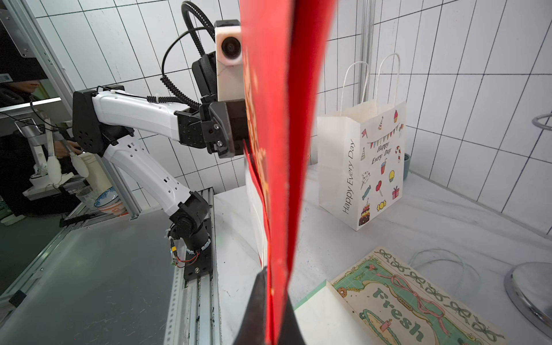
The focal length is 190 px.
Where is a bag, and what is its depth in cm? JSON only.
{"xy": [361, 133], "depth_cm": 40.2}
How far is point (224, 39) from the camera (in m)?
0.209
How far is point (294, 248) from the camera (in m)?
0.065
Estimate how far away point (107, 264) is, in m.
0.553
